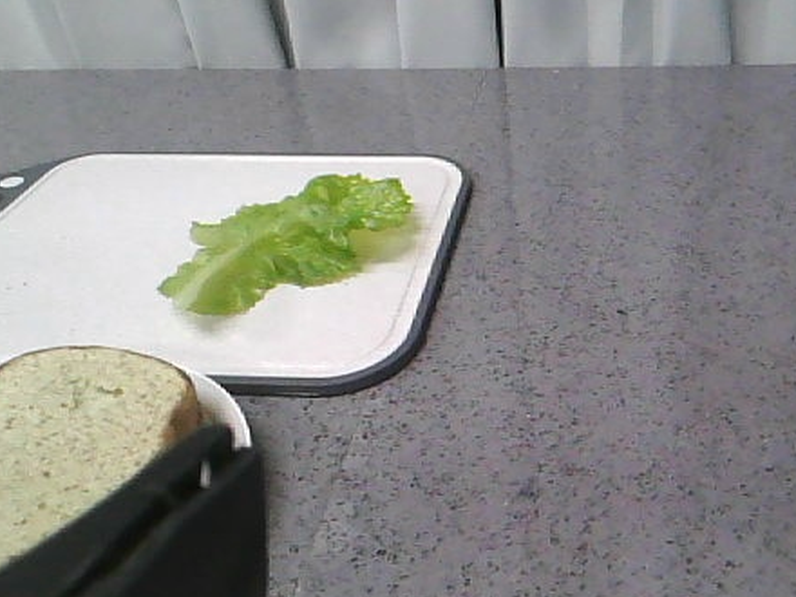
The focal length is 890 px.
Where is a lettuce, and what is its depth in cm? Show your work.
Pixel: (286, 241)
Edges: (162, 291), (409, 199)
Apparent span = √((409 - 162)² + (291 - 199)²) = 264 px
Real span ≈ 14.9 cm
Depth = focal length × real span / apparent span = 890 × 14.9 / 264 = 50.2 cm
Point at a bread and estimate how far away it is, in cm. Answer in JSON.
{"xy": [51, 431], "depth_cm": 33.5}
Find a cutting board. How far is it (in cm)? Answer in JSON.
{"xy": [60, 261], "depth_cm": 54.3}
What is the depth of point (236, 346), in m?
0.465
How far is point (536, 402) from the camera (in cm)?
42.7
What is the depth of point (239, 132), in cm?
70.2
